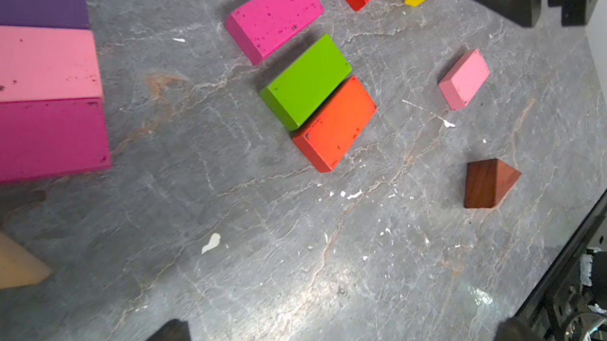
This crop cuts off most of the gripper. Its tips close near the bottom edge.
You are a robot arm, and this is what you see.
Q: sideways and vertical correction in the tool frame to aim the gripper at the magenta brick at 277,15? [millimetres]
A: 38 millimetres to the left, 67 millimetres up.
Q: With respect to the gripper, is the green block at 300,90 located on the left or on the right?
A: Left.
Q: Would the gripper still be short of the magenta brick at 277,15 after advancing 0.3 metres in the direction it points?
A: No.
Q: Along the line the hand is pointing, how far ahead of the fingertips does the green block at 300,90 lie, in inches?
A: About 5.1 inches.
